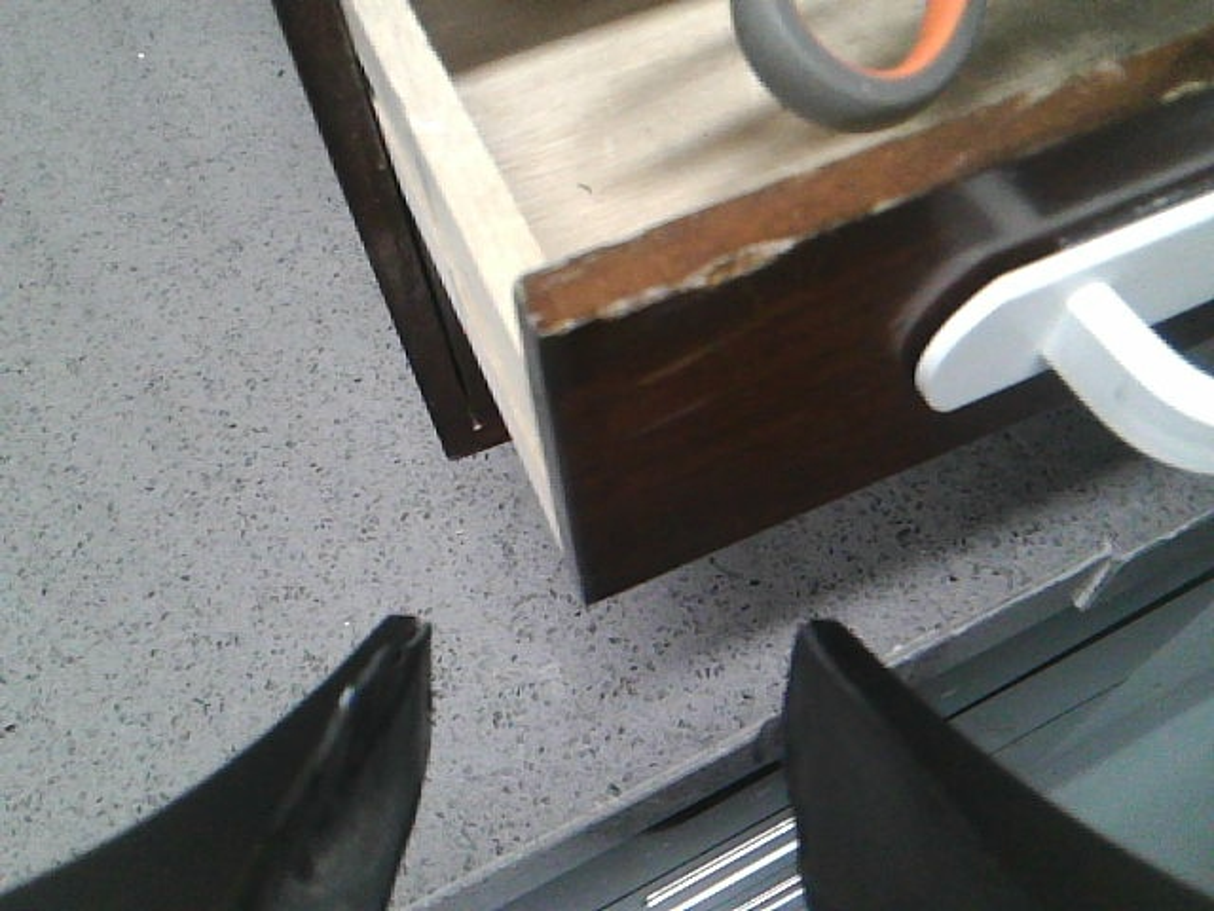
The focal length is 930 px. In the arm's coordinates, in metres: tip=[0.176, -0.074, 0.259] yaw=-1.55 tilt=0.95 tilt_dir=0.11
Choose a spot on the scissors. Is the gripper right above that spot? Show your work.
Scissors: at (848, 95)
Spot straight below the gripper: (652, 871)
Gap right in the picture: about 0.044 m
Gap up in the picture: about 0.111 m
Picture right, in the arm's axes = (cos(yaw), sin(yaw)) = (cos(-1.55), sin(-1.55)) = (0.021, -1.000)
Picture up, in the arm's axes = (-sin(yaw), cos(yaw)) = (1.000, 0.021)
Move = gap right * picture right + gap up * picture up = 0.044 * (0.021, -1.000) + 0.111 * (1.000, 0.021) = (0.112, -0.042) m
Goal = tip + move = (0.176, -0.074) + (0.112, -0.042) = (0.288, -0.116) m
Distance to move = sqrt(0.112^2 + (-0.042)^2) = 0.120 m
Lined up (within 0.02 m)? 0.120 >= 0.02, so no
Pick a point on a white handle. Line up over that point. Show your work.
White handle: at (1059, 314)
Spot straight below the gripper: (652, 871)
Gap right in the picture: about 0.065 m
Gap up in the picture: about 0.053 m
Picture right, in the arm's axes = (cos(yaw), sin(yaw)) = (cos(-1.55), sin(-1.55)) = (0.021, -1.000)
Picture up, in the arm's axes = (-sin(yaw), cos(yaw)) = (1.000, 0.021)
Move = gap right * picture right + gap up * picture up = 0.065 * (0.021, -1.000) + 0.053 * (1.000, 0.021) = (0.054, -0.064) m
Goal = tip + move = (0.176, -0.074) + (0.054, -0.064) = (0.230, -0.138) m
Distance to move = sqrt(0.054^2 + (-0.064)^2) = 0.084 m
Lined up before the move (within 0.02 m)? 0.084 >= 0.02, so no
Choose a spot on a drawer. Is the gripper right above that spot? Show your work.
Drawer: at (697, 283)
Spot straight below the gripper: (652, 871)
Gap right in the picture: about 0.013 m
Gap up in the picture: about 0.033 m
Picture right, in the arm's axes = (cos(yaw), sin(yaw)) = (cos(-1.55), sin(-1.55)) = (0.021, -1.000)
Picture up, in the arm's axes = (-sin(yaw), cos(yaw)) = (1.000, 0.021)
Move = gap right * picture right + gap up * picture up = 0.013 * (0.021, -1.000) + 0.033 * (1.000, 0.021) = (0.033, -0.012) m
Goal = tip + move = (0.176, -0.074) + (0.033, -0.012) = (0.209, -0.086) m
Distance to move = sqrt(0.033^2 + (-0.012)^2) = 0.035 m
Lined up (within 0.02 m)? 0.035 >= 0.02, so no
